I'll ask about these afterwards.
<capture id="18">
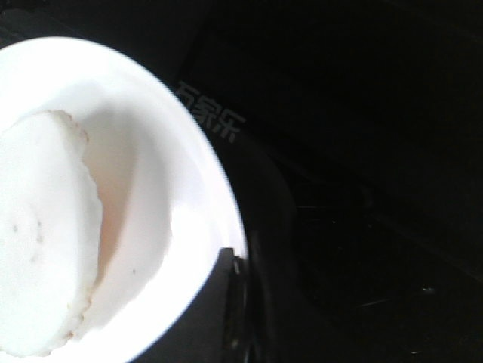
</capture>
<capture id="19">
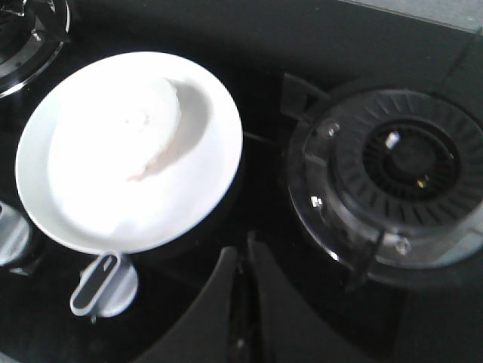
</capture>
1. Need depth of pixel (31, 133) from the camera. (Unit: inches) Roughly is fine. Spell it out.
thirteen inches
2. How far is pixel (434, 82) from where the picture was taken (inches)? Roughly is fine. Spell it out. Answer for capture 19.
thirteen inches
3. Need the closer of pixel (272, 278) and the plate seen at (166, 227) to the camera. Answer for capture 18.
pixel (272, 278)
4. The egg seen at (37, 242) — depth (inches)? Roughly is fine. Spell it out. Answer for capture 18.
six inches
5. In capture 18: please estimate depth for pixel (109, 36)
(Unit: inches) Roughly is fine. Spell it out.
eight inches
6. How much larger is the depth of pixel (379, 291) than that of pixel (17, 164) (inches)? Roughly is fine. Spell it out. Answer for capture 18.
one inch
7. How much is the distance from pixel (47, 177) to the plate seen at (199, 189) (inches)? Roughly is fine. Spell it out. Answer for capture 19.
five inches
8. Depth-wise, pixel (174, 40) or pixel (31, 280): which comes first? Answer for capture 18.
pixel (31, 280)
